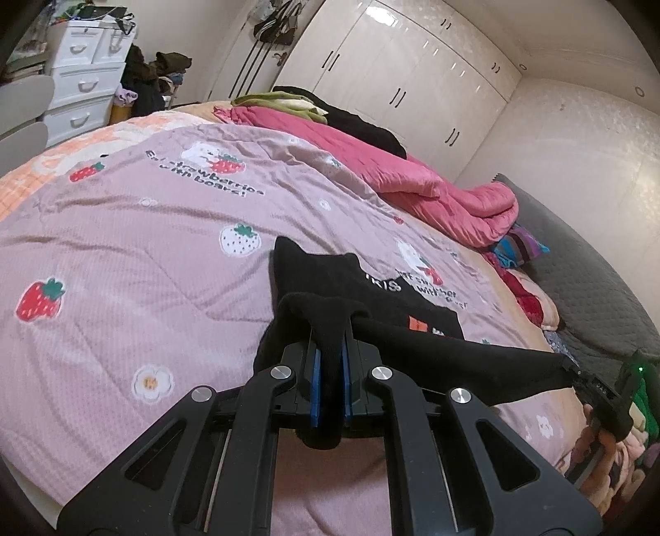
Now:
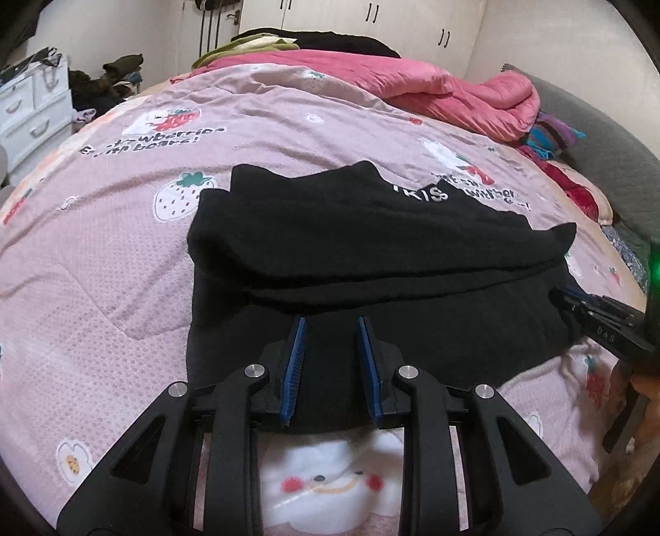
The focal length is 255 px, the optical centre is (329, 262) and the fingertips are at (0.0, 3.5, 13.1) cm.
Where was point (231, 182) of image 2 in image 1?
[275, 246]
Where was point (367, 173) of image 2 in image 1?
[352, 262]
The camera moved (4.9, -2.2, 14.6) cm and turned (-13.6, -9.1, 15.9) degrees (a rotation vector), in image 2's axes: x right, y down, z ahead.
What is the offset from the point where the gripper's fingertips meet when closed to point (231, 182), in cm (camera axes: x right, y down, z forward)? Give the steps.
In image 1: (275, 246)
Lens distortion: too large to triangulate
Estimated depth: about 19.5 cm
Right of the camera: about -8.3 cm
Down from the camera: about -6.8 cm
From the fingertips = (right, down, depth) - fingertips = (-8.3, -6.8, 19.5) - (0.0, 3.5, 13.1) = (-8.3, -10.3, 6.4) cm
Between the fingers? no
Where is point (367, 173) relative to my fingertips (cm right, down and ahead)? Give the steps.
In image 1: (352, 262)
Lens distortion: too large to triangulate
Estimated depth: about 27.0 cm
Right of the camera: about 4.2 cm
Down from the camera: about -9.9 cm
From the fingertips = (right, down, depth) - fingertips = (4.2, -9.9, 27.0) - (0.0, 3.5, 13.1) = (4.2, -13.4, 13.9) cm
Between the fingers? no
